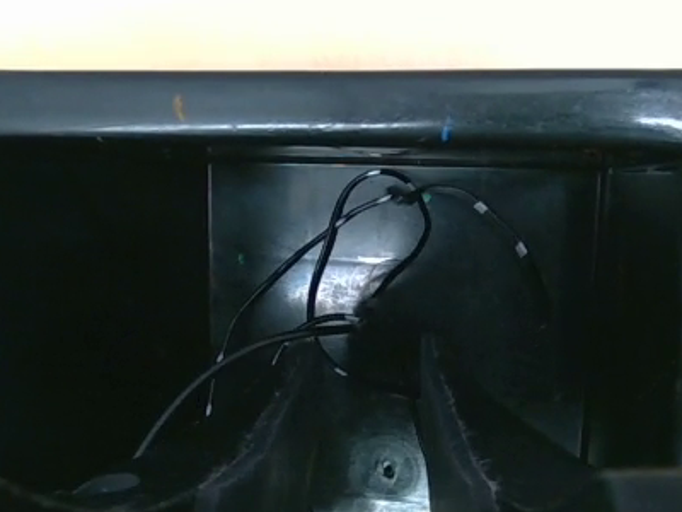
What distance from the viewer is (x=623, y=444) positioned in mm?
115

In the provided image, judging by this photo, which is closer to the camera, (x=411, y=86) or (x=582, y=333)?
(x=411, y=86)

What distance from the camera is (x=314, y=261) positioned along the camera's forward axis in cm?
17.1

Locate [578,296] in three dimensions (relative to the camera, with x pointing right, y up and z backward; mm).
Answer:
(56, -9, -155)

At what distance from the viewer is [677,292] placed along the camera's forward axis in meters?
0.086

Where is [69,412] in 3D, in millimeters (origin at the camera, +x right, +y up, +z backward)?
(-48, -28, -123)

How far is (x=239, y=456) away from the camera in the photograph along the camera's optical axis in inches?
3.33

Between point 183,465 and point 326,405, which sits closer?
point 183,465

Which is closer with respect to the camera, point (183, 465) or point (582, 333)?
point (183, 465)

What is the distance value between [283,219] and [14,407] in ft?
0.261

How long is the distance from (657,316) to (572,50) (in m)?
0.084

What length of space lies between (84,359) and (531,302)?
0.098 m

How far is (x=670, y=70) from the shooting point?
0.269 ft

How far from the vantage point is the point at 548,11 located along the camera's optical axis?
0.156 metres

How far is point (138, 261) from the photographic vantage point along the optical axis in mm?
143

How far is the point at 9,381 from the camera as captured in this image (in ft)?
0.355

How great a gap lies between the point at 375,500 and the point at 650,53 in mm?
129

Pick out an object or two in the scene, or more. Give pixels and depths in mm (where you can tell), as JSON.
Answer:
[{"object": "thin black wire", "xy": [479, 207]}, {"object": "black bin", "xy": [357, 93], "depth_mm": 89}]
